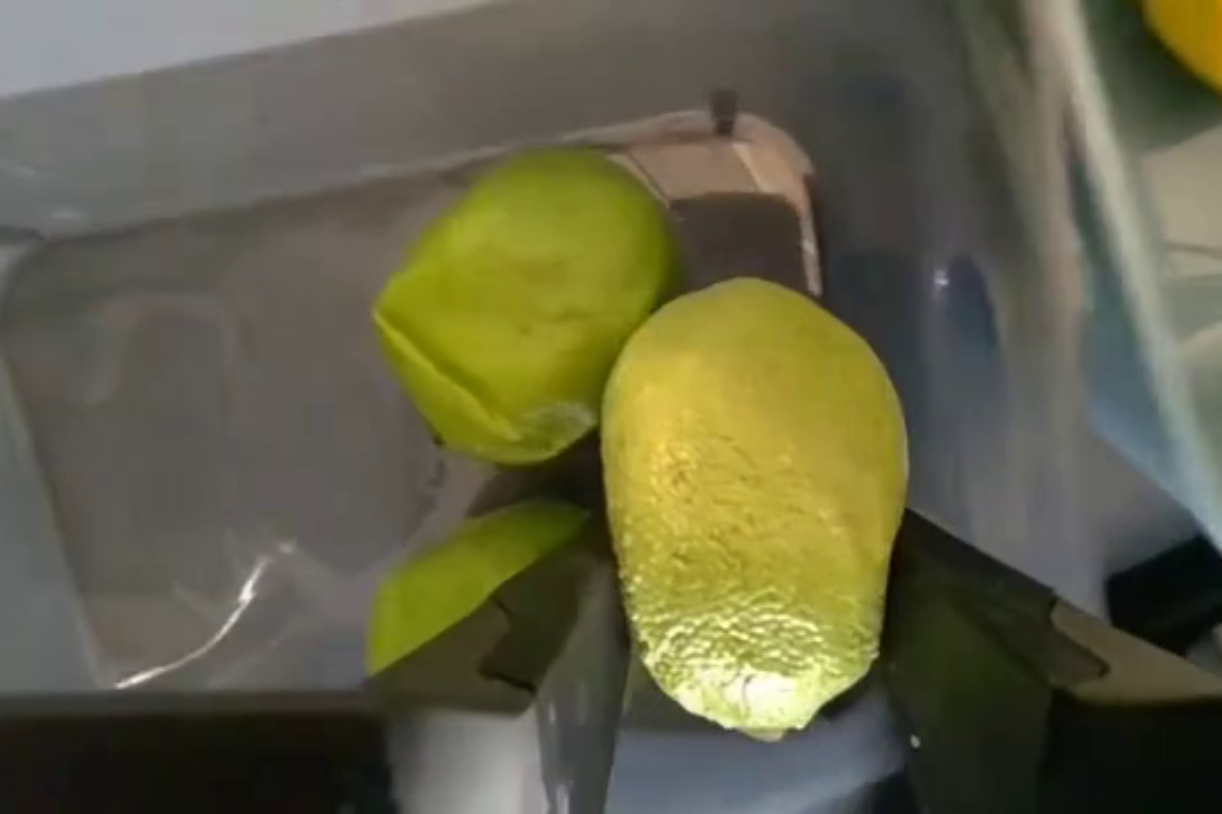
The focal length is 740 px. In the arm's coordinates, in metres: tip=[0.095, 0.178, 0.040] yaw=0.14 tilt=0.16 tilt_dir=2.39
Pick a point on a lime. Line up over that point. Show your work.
Lime: at (756, 499)
Spot straight below the gripper: (757, 534)
Offset right in the picture ≈ 0.000 m
Offset up in the picture ≈ 0.013 m
Picture right, in the arm's axes = (cos(yaw), sin(yaw)) = (cos(0.14), sin(0.14)) = (0.990, 0.140)
Picture up, in the arm's axes = (-sin(yaw), cos(yaw)) = (-0.140, 0.990)
Move = offset right × picture right + offset up × picture up = 0.000 × (0.990, 0.140) + 0.013 × (-0.140, 0.990) = (-0.002, 0.013) m
Goal = tip + move = (0.095, 0.178) + (-0.002, 0.013) = (0.093, 0.191) m
Length of the move = √((-0.002)² + 0.013²) = 0.013 m
Lined up before the move (within 0.02 m)? 0.013 < 0.02, so yes
